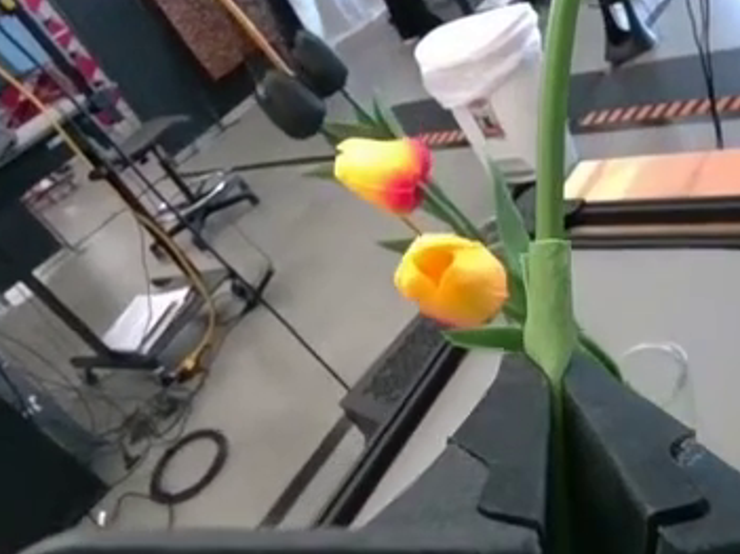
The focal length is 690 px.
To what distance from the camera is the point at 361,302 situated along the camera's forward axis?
8.315 ft

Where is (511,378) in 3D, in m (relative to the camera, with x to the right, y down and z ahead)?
(0.020, 0.014, 0.094)

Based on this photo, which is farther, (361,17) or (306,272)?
(361,17)

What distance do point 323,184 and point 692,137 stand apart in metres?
1.945

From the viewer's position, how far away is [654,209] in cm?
63.6

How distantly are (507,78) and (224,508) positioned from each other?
1.600 m

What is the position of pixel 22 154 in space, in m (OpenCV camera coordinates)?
(-1.085, -0.389, 2.391)

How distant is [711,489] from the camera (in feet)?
0.195

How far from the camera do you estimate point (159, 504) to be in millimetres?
2214

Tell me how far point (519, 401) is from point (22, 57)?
2735mm

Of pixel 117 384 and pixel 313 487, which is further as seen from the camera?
pixel 117 384

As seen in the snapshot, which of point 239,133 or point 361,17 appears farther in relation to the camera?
point 361,17

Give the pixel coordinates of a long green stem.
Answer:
[549, 209]

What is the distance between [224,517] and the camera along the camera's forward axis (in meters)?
2.003

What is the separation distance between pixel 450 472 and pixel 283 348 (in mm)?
2540

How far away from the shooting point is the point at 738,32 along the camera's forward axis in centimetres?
259.0

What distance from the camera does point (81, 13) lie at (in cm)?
462.7

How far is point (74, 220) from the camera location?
16.102 feet
